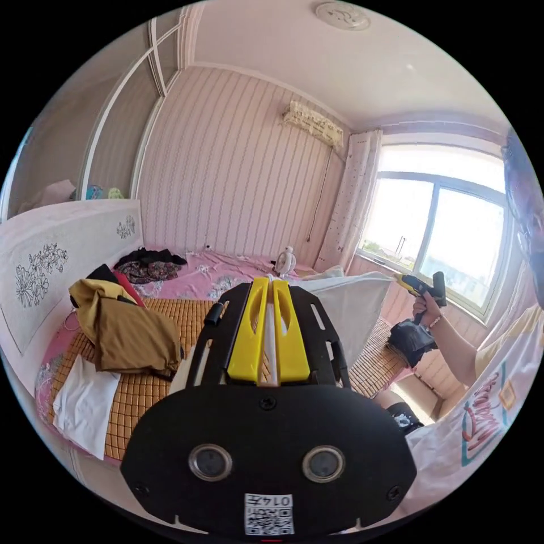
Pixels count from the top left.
[request] Estimate how far from the lens the spot at pixel (x=265, y=215) is. Use m. Format: JSON
[reply] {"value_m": 2.00}
[request] Is the spot at pixel (x=262, y=244) or is the spot at pixel (x=168, y=244) the farther one from the camera? Format: JSON
[reply] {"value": "spot at pixel (x=262, y=244)"}
[request] Could you check which is nearer to the camera, the spot at pixel (x=183, y=297) or the spot at pixel (x=272, y=206)? Format: JSON
[reply] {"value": "spot at pixel (x=183, y=297)"}
[request] Find the distance between the spot at pixel (x=290, y=237) and the camera. Use m. Format: JSON
[reply] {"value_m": 2.26}
[request] Now find how far the spot at pixel (x=272, y=206) is from the spot at pixel (x=262, y=244). Use m. Format: JSON
[reply] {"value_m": 0.53}
